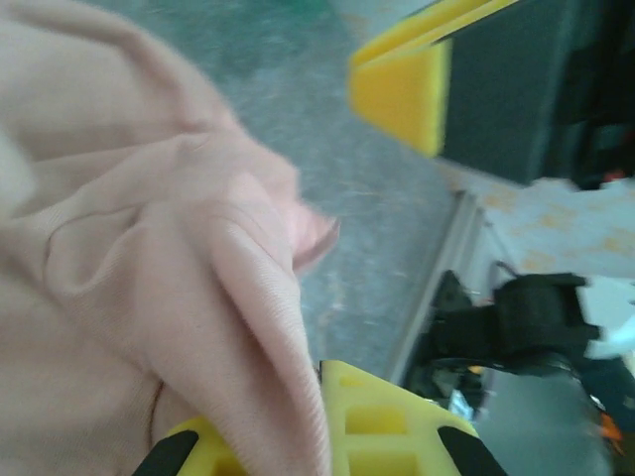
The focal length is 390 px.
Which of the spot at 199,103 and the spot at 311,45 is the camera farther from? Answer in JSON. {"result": "spot at 311,45"}
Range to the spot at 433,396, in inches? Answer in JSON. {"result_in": 15.9}
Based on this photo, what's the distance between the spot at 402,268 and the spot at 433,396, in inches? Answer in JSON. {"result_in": 5.4}
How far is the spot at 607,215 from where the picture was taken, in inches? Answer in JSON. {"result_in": 23.0}
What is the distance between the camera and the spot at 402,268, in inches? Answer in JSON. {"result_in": 17.4}
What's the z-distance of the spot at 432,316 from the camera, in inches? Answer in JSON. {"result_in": 17.5}
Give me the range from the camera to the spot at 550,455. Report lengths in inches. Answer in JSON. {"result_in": 22.2}
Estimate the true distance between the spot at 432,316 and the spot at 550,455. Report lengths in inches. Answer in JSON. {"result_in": 13.1}
